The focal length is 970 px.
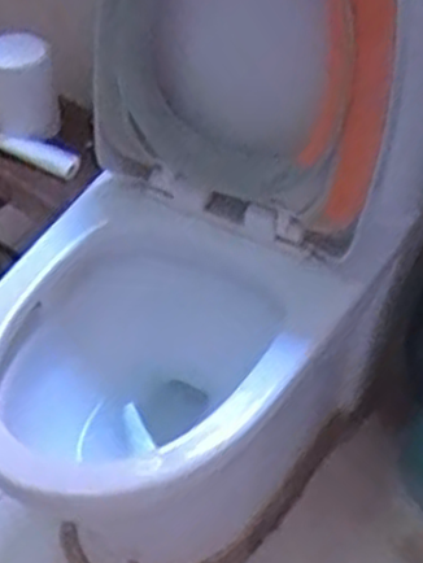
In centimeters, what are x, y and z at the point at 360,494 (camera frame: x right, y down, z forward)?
(20.2, 29.1, 130.0)

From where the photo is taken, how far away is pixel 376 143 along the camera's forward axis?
98.0 cm

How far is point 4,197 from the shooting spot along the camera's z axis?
1.476 m

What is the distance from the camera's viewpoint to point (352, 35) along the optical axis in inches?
36.51

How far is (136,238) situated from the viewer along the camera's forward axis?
1.198 m

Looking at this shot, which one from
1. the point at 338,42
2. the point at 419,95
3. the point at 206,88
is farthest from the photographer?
the point at 419,95

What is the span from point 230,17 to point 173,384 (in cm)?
44.5

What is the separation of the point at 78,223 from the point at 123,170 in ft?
0.300

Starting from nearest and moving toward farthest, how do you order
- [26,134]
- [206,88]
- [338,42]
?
[338,42]
[206,88]
[26,134]

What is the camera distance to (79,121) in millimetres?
1544

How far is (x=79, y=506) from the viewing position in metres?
1.265

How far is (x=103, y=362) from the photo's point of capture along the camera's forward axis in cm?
123.0

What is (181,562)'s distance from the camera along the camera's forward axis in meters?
1.245

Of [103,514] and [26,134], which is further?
[26,134]

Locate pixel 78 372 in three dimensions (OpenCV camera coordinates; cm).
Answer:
(-15.4, 10.7, 114.6)

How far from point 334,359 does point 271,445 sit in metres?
0.147

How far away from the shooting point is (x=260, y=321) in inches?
45.05

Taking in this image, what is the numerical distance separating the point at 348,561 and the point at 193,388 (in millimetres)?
315

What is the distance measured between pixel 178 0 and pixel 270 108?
0.147 metres

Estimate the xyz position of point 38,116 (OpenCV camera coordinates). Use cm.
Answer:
(-25.6, -24.5, 150.2)

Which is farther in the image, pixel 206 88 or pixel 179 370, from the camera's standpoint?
pixel 179 370

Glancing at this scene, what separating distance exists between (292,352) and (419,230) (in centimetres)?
26.7

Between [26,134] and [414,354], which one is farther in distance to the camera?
[26,134]
